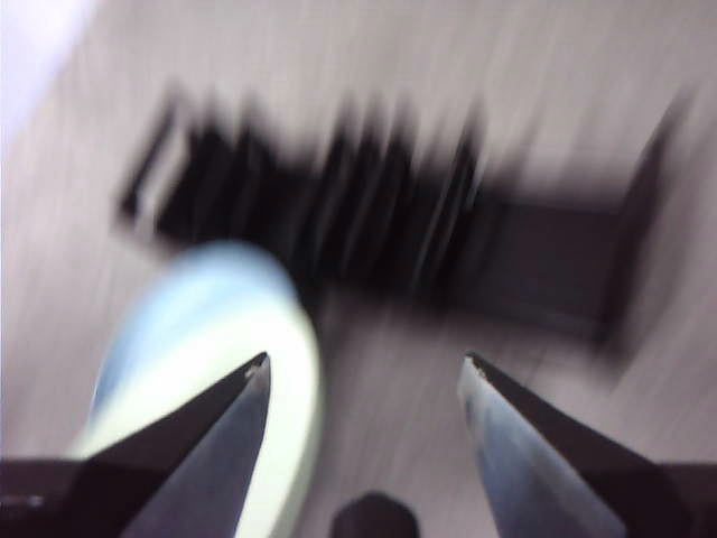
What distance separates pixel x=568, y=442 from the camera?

That's 87 millimeters.

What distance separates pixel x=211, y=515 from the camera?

That's 94 millimeters.

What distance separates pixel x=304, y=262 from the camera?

That's 352 millimeters.

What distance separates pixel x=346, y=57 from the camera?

That's 516 millimeters.

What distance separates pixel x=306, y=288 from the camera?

That's 396 millimeters.

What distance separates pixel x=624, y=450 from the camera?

That's 86 millimeters.

